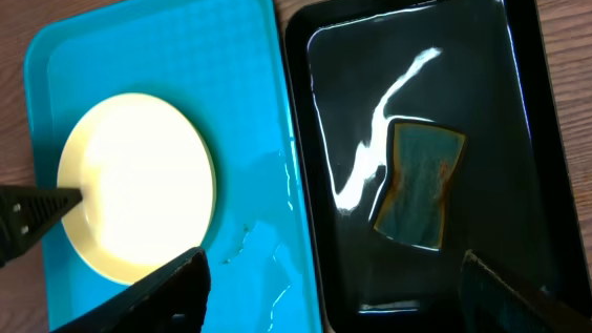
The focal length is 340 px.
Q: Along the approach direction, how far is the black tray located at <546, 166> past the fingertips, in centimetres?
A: 15.4
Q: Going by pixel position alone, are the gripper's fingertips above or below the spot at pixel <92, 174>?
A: below
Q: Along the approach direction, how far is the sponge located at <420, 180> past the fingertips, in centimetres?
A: 15.6
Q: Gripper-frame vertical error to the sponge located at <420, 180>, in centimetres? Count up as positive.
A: -6.4
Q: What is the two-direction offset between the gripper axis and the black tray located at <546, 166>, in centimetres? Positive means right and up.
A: [+16.0, -5.1]
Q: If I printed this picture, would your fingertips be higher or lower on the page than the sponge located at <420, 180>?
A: lower
